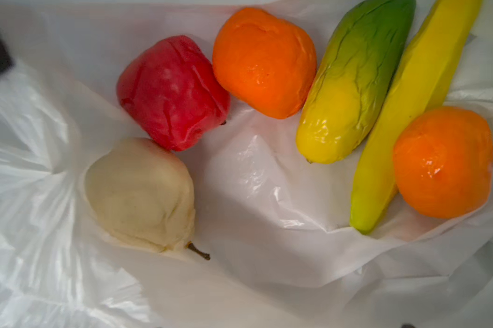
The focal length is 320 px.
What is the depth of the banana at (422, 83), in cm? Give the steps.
Actual size ≈ 3.4 cm
Edge pixels: (396, 73), (446, 94)
Size in the image = sqrt((446 - 396)^2 + (94 - 73)^2) = 54 px
Depth = focal length * actual size / size in the image = 320 * 3.4 / 54 = 20.1 cm
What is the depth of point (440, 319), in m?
0.20
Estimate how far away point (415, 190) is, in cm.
19.0
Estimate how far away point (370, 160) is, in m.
0.21
